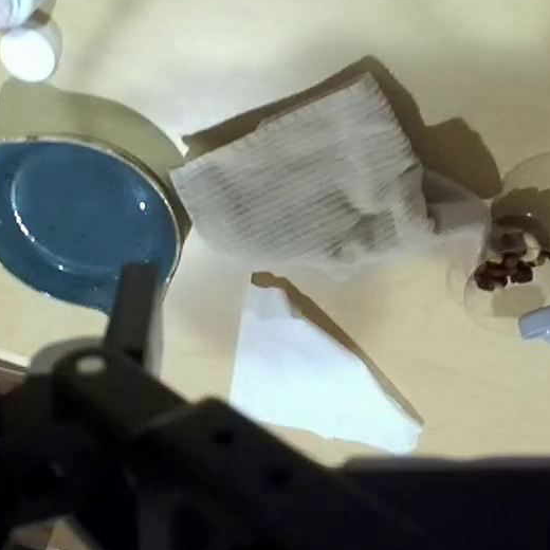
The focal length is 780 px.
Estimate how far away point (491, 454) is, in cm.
79.3
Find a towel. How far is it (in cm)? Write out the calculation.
Position in the image: (316, 195)
Edges: (290, 111), (363, 265)
Size in pixels = sqrt((363 - 290)**2 + (265 - 111)**2) = 170 px
True size ~ 13.2 cm
Depth = focal length * true size / size in pixels = 780 * 13.2 / 170 = 60.6 cm
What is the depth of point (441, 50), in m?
0.553
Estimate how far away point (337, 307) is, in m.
0.712
